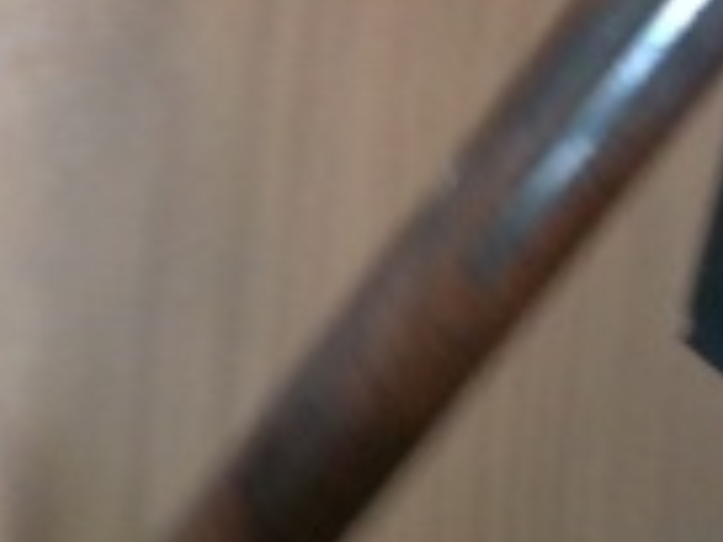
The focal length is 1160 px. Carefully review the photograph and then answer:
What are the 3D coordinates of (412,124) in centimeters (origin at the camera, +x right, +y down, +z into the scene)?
(0.7, -2.3, 18.2)

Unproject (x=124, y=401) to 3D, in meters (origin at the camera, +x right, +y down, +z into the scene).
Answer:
(-0.034, 0.019, 0.164)

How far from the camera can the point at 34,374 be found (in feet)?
0.53

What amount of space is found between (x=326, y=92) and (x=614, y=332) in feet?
0.18

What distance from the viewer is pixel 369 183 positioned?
178 mm

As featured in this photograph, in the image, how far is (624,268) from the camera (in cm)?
18.0

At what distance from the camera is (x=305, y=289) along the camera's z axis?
0.17 metres

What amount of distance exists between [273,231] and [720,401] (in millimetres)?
67

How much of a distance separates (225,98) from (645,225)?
0.07m

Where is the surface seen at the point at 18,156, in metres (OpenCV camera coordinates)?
(-0.053, -0.018, 0.172)

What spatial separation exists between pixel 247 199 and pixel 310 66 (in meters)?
0.02

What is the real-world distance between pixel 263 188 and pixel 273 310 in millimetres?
19

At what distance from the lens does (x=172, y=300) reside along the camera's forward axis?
169mm

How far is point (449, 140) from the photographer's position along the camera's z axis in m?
0.18

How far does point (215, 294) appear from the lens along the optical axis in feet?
0.56

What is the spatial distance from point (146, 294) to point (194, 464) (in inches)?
1.01

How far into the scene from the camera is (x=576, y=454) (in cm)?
17.1

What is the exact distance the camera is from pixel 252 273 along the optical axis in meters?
0.17
